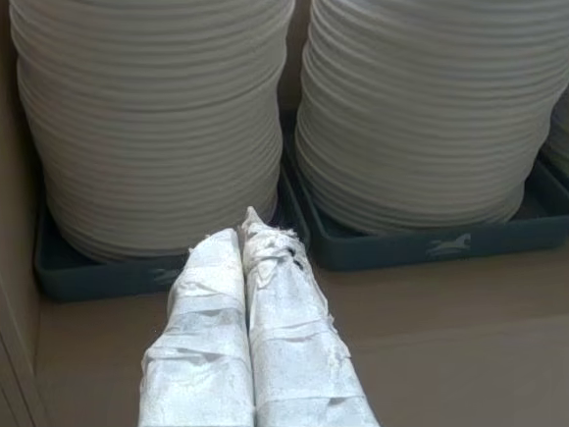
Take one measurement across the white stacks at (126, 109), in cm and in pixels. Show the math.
Real size: about 22.5 cm
Opposite edges: (24, 109), (279, 109)
Apparent size = 279 - 24 = 255 px
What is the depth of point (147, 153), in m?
0.524
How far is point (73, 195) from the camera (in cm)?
57.7
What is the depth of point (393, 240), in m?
0.599
